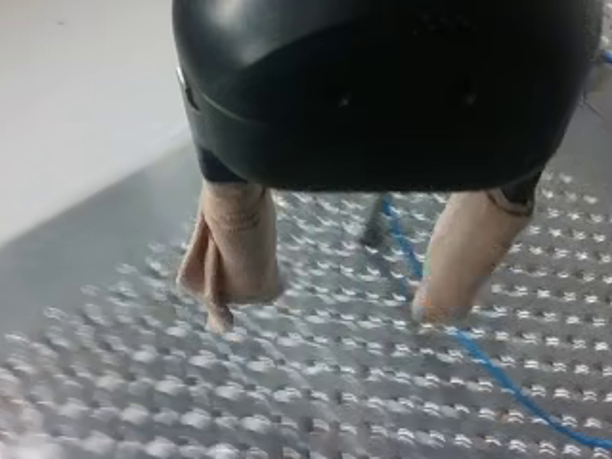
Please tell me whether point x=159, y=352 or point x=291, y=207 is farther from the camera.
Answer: point x=291, y=207
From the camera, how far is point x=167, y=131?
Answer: 359 mm
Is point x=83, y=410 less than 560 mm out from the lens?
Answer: yes
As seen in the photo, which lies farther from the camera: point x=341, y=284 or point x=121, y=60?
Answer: point x=121, y=60
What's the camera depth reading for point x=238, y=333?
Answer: 298 mm
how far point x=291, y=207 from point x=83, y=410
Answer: 152 mm
